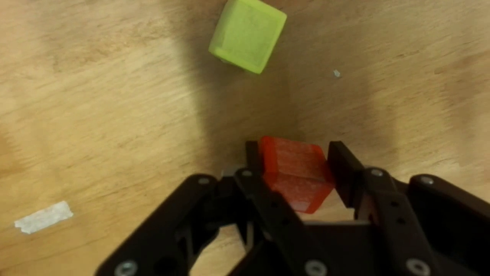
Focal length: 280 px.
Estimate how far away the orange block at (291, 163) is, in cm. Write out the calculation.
Real size ≈ 4.8 cm
Edges: (263, 137), (326, 196)
Size in the image = √((326 − 263)² + (196 − 137)²) = 86 px
Depth = focal length × real size / size in the image = 280 × 4.8 / 86 = 15.6 cm
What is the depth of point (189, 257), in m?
0.101
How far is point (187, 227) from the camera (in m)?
0.095
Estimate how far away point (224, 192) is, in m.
0.119
